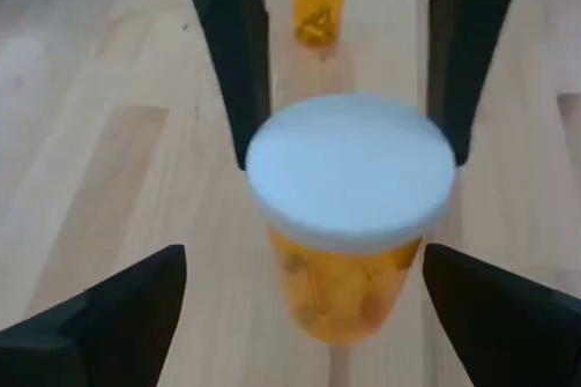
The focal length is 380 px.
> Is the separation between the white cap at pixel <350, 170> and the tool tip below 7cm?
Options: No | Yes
Yes
